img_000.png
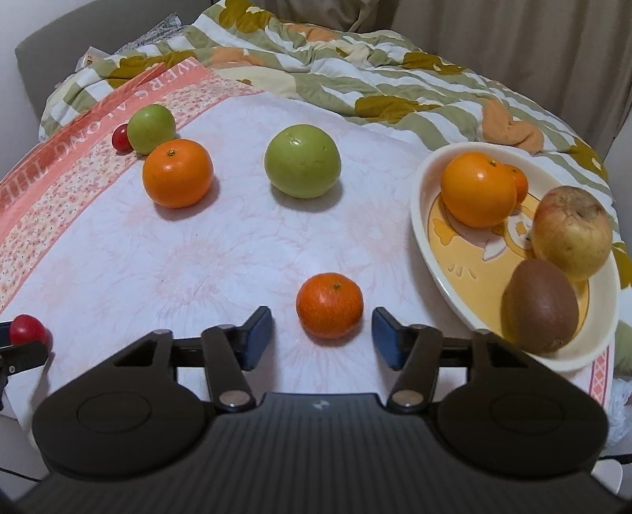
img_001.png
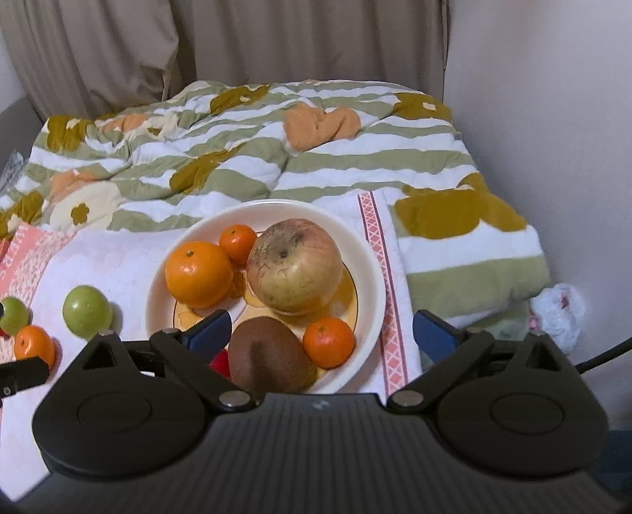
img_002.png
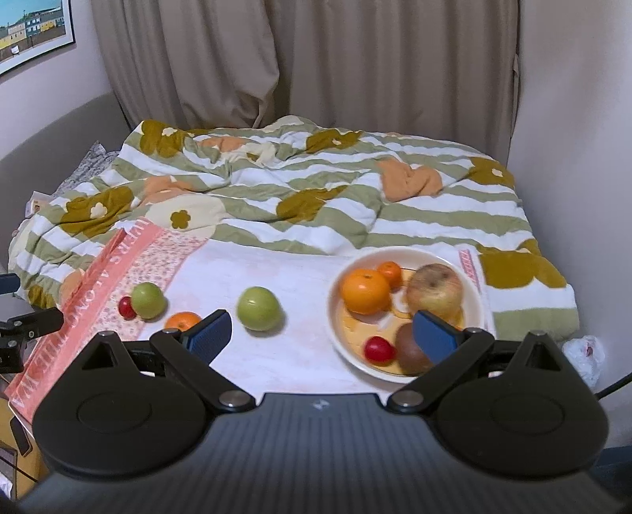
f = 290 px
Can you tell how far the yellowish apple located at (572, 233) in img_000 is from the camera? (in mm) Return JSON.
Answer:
{"answer_mm": 143}
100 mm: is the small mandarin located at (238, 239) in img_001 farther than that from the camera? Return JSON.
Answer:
{"answer": true}
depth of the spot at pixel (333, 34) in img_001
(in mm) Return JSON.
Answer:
{"answer_mm": 1029}
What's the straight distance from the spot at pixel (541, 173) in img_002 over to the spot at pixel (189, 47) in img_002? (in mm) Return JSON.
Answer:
{"answer_mm": 1647}
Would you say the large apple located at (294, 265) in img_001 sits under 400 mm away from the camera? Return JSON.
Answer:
{"answer": true}
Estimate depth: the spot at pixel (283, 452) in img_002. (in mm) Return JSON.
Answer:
{"answer_mm": 41}
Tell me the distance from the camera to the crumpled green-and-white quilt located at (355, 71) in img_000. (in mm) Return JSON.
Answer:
{"answer_mm": 741}
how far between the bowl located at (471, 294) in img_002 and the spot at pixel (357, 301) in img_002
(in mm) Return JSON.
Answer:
{"answer_mm": 154}
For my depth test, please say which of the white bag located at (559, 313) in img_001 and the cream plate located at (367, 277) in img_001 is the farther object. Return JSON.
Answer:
{"answer": "white bag"}
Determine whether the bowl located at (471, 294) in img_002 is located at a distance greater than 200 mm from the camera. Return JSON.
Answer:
{"answer": true}
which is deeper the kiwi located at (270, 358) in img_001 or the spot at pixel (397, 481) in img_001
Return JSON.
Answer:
{"answer": "kiwi located at (270, 358) in img_001"}
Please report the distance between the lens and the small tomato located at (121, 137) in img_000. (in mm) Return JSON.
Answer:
{"answer_mm": 256}
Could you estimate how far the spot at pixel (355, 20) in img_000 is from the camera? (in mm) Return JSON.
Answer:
{"answer_mm": 1045}
